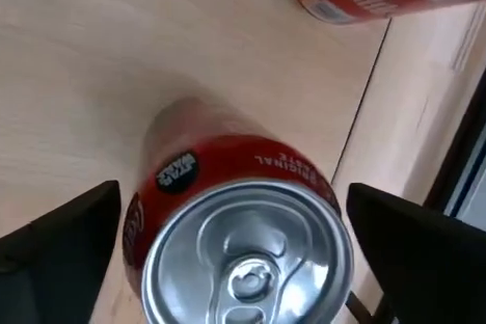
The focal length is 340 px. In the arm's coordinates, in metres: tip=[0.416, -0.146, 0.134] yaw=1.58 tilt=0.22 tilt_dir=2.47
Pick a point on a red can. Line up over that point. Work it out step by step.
Red can: at (238, 230)
Going straight down, the gripper lands at: (242, 195)
Error right in the picture ≈ -0.007 m
Error up in the picture ≈ 0.002 m
Picture right, in the arm's axes = (cos(yaw), sin(yaw)) = (cos(1.58), sin(1.58)) = (-0.009, 1.000)
Picture up, in the arm's axes = (-sin(yaw), cos(yaw)) = (-1.000, -0.009)
Move = error right · picture right + error up · picture up = -0.007 · (-0.009, 1.000) + 0.002 · (-1.000, -0.009) = (-0.002, -0.007) m
New position = tip + move = (0.416, -0.146) + (-0.002, -0.007) = (0.414, -0.153) m
Length of the move = √((-0.002)² + (-0.007)²) = 0.007 m
Lined up before the move (within 0.02 m)? 0.007 < 0.02, so yes
